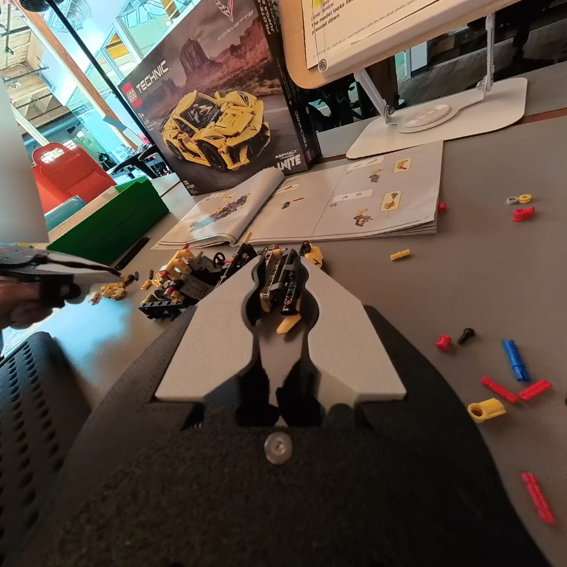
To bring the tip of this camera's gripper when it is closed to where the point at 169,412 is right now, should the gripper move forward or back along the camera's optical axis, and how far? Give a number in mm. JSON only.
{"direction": "back", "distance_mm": 93}

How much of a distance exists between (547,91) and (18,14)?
698.1 centimetres

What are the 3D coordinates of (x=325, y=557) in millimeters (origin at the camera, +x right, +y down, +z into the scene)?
(7, 43, 37)

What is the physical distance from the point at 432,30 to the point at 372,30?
6.8cm

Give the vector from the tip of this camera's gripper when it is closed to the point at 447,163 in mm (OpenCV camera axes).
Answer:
(199, -130, 136)

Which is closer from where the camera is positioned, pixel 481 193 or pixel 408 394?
pixel 408 394

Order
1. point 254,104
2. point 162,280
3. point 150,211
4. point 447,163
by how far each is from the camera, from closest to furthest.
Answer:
1. point 447,163
2. point 162,280
3. point 254,104
4. point 150,211

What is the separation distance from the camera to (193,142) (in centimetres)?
52.5

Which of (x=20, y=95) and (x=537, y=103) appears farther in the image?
(x=20, y=95)

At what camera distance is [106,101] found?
4.52 metres

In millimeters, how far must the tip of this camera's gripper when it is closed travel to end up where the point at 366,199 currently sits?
206

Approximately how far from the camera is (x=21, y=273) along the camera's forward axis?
309 millimetres

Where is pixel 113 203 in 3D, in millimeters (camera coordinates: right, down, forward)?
(-393, -185, 549)

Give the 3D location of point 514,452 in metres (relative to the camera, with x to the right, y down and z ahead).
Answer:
(0.109, 0.080, 0.113)

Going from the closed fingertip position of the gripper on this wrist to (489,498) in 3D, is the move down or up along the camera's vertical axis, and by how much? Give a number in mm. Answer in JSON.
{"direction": "down", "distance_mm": 57}

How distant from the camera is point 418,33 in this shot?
0.25m

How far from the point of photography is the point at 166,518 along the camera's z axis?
0.04 m

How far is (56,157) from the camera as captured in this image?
3.731ft

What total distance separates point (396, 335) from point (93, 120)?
6799mm

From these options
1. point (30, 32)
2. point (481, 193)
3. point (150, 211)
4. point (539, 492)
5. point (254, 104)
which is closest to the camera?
point (539, 492)

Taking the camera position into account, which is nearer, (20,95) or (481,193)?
(481,193)

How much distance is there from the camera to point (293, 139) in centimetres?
41.9

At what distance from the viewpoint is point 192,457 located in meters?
0.05

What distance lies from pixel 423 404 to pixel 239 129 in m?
0.52

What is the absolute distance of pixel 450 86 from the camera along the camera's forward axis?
2.11 metres

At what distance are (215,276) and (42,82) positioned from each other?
294.63 inches

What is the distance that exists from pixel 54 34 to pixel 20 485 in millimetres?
6100
